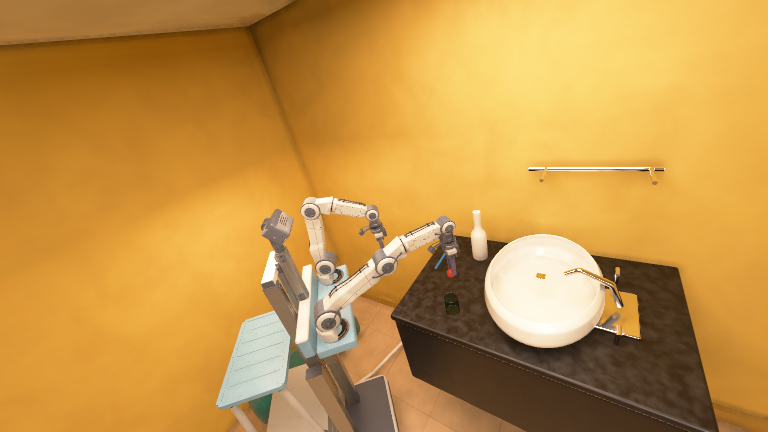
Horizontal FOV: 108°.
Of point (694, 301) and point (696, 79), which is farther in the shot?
point (694, 301)

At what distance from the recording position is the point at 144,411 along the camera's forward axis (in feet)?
5.924

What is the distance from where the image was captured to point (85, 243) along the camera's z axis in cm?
151.7

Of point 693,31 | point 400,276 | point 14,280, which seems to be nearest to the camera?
point 693,31

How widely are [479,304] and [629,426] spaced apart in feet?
2.215

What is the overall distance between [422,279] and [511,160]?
0.863 metres

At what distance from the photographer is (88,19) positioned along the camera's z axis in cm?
122.5

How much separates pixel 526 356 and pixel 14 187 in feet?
8.005

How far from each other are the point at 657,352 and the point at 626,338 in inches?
3.75

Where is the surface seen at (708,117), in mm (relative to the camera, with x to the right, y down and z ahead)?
(1243, -377, 1078)

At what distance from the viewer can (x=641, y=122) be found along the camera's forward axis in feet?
3.901

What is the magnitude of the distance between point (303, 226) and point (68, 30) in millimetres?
1821

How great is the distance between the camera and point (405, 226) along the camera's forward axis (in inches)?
90.38

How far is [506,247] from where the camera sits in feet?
5.294

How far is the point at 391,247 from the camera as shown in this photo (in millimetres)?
1129

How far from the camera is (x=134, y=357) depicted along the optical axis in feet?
5.698

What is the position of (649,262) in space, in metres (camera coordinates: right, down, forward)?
(1.370, 0.240, 1.452)

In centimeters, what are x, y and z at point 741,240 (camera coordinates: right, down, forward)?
(153.9, 10.5, 121.2)

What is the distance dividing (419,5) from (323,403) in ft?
6.820

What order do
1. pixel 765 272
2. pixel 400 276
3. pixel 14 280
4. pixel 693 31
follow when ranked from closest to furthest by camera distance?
pixel 693 31, pixel 765 272, pixel 14 280, pixel 400 276

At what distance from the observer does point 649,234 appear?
138.7cm

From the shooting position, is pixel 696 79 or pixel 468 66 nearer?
pixel 696 79

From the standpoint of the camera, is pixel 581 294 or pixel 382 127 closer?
pixel 581 294
